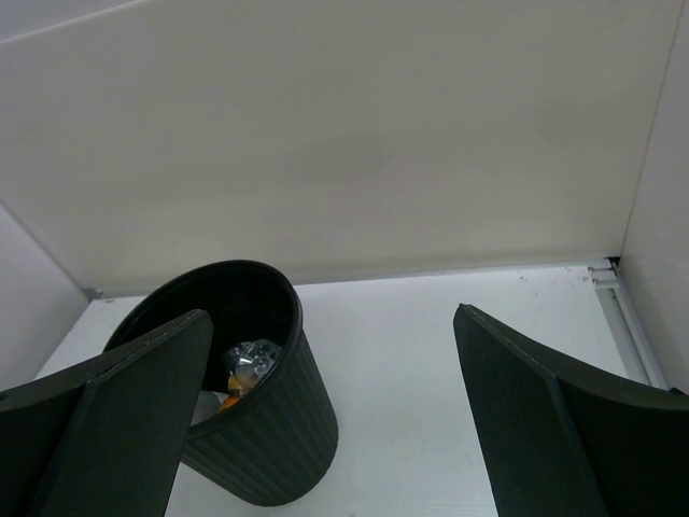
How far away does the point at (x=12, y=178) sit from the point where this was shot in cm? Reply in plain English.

Close to 85 centimetres.

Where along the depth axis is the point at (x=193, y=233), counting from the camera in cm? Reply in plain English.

Roughly 88 centimetres.

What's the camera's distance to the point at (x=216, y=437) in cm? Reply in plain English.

Its depth is about 40 centimetres.

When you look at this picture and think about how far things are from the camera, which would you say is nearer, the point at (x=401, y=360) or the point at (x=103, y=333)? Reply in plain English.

The point at (x=401, y=360) is the nearer one.

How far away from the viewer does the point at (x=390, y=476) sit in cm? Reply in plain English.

57 centimetres.

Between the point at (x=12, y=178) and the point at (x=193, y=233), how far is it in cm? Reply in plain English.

Around 38 centimetres.

